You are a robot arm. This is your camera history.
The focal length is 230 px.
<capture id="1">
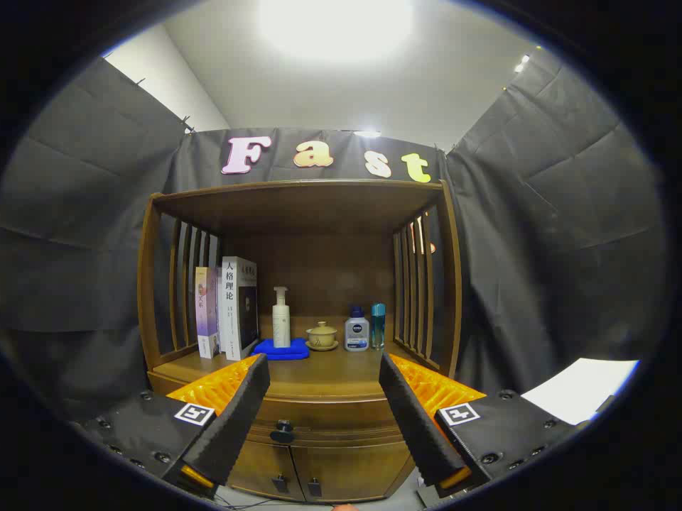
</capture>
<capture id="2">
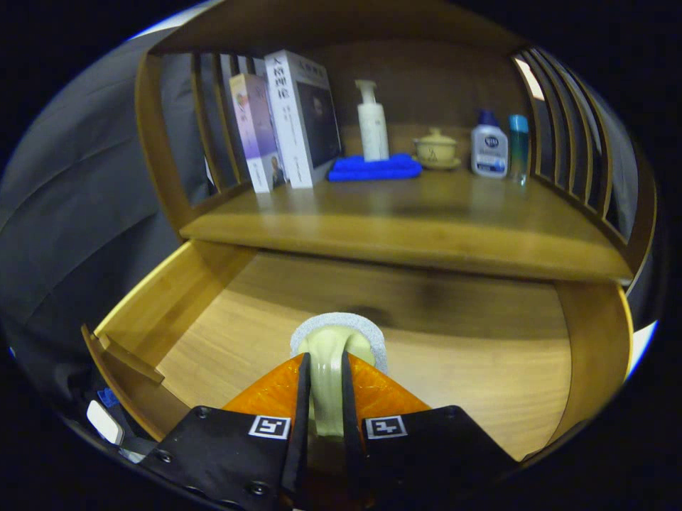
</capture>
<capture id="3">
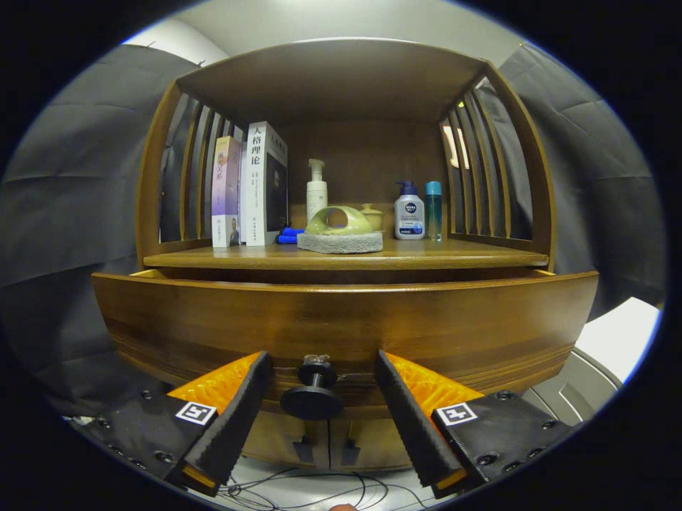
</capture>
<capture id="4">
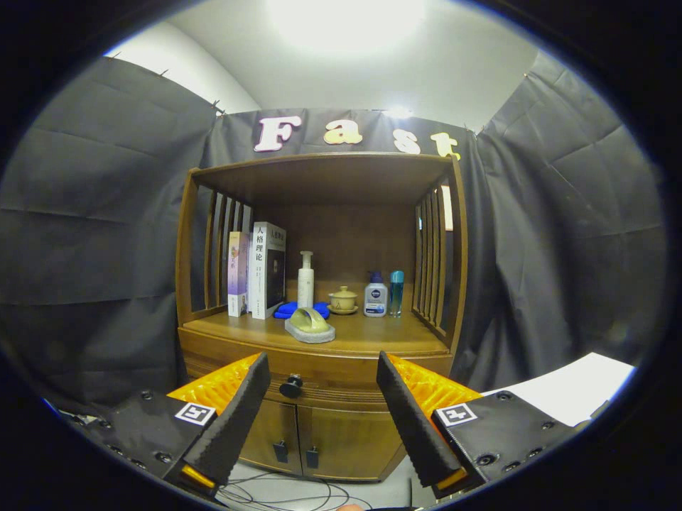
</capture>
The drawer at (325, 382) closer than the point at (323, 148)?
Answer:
yes
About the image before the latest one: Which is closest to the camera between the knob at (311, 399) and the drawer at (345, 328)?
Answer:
knob
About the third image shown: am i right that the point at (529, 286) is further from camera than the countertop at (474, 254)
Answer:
no
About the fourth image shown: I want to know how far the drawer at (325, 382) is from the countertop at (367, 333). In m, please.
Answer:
0.150
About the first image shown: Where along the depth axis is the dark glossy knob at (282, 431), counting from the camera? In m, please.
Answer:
0.250
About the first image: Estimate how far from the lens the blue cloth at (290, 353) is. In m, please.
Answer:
0.475
